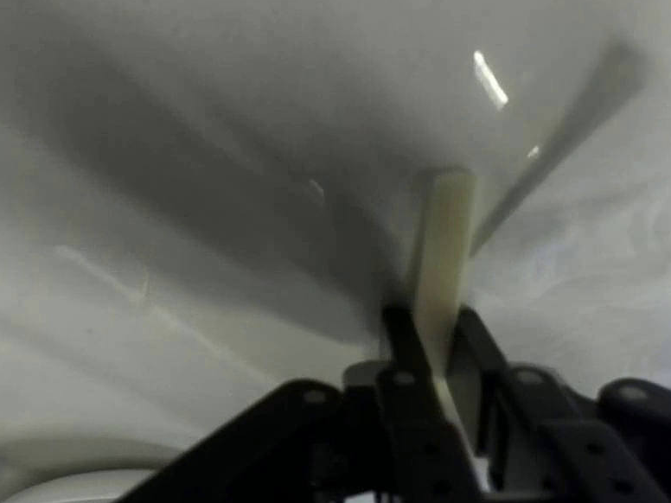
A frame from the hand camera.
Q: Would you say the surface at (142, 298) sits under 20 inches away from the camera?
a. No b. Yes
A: b.
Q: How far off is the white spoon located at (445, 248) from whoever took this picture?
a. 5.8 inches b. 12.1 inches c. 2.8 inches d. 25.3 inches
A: a.
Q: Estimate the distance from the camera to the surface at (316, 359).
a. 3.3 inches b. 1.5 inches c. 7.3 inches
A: c.
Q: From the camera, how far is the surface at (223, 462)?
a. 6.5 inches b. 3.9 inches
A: b.
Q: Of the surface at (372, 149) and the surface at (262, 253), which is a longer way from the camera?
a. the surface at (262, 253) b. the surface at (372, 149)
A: a.
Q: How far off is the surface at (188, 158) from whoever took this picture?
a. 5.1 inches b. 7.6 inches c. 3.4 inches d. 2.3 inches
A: a.
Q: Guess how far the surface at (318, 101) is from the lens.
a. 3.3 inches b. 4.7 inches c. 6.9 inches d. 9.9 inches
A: b.
